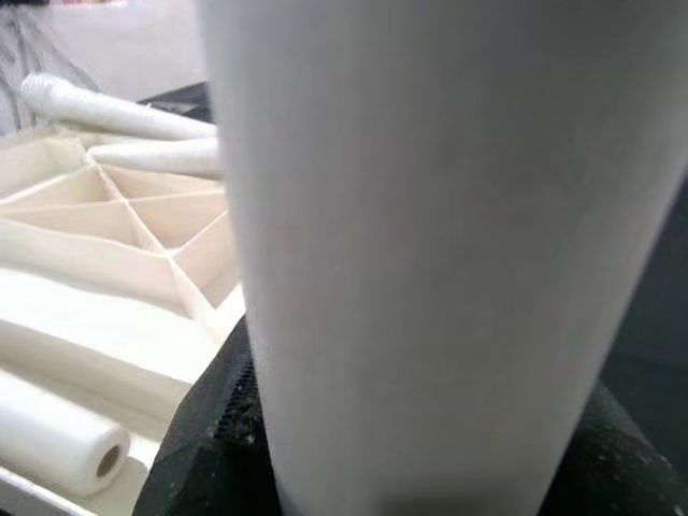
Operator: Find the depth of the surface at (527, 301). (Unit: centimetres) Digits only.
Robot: 4.9
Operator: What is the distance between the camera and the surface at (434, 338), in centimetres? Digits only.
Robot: 5.1
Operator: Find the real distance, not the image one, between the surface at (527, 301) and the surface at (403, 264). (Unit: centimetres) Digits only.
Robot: 1.5
